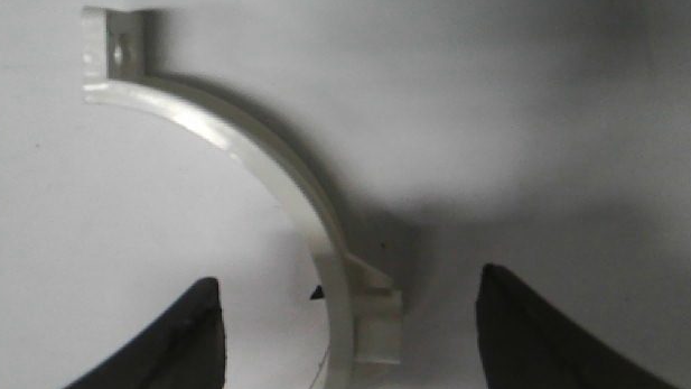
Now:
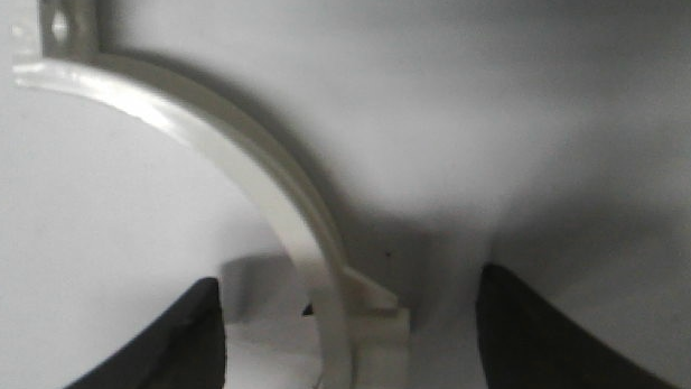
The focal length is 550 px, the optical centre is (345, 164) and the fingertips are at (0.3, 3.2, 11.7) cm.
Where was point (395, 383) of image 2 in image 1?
[391, 352]
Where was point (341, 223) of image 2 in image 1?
[342, 217]
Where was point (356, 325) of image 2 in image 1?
[357, 302]
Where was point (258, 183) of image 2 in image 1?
[279, 180]
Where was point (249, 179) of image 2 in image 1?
[272, 177]
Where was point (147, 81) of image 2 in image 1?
[188, 98]
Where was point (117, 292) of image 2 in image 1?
[152, 279]
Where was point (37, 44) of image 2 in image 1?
[103, 68]
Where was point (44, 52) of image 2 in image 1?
[108, 74]
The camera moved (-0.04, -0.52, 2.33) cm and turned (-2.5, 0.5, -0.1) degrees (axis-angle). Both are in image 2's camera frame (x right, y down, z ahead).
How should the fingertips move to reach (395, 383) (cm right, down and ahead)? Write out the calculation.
Match in image 1: (391, 352)
Lens distortion: small
Without the rotation = (391, 352) rotated by (2.5, -0.5, 0.1) degrees = (385, 326)
Disparity in y = 326 - 383 = -57 px
Pixels from centre = 326 - 164 = 162 px
Depth = (focal length × move down - pixels from centre × move ahead) / disparity = (550 × (-0.52) - 162 × 2.33) / (-57) = (-286 - 377.46) / (-57) = -663.46 / (-57) = 11.6 cm
Right of the camera = (x - centre x) × depth / focal length = (395 - 345) × 11.6 / 550 = 1.1 cm
Down from the camera = (y - centre y) × depth / focal length = (383 - 164) × 11.6 / 550 = 4.6 cm
From the fingertips = (right, down, depth) - fingertips = (1.1, 4.6, 11.6) - (0.3, 3.2, 11.7) = (0.8, 1.4, -0.1) cm
Is that point where the fingertips would close? maybe
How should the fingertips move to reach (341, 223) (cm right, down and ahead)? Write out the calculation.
Match in image 1: (342, 217)
Lens distortion: small
Without the rotation = (342, 217) rotated by (2.5, -0.5, 0.1) degrees = (337, 193)
Disparity in y = 193 - 223 = -30 px
Pixels from centre = 193 - 164 = 29 px
Depth = (focal length × move down - pixels from centre × move ahead) / disparity = (550 × (-0.52) - 29 × 2.33) / (-30) = (-286 - 67.57) / (-30) = -353.57 / (-30) = 11.8 cm
Right of the camera = (x - centre x) × depth / focal length = (341 - 345) × 11.8 / 550 = -0.1 cm
Down from the camera = (y - centre y) × depth / focal length = (223 - 164) × 11.8 / 550 = 1.3 cm
From the fingertips = (right, down, depth) - fingertips = (-0.1, 1.3, 11.8) - (0.3, 3.2, 11.7) = (-0.4, -1.9, 0.1) cm
Is that point where the fingertips would close? maybe
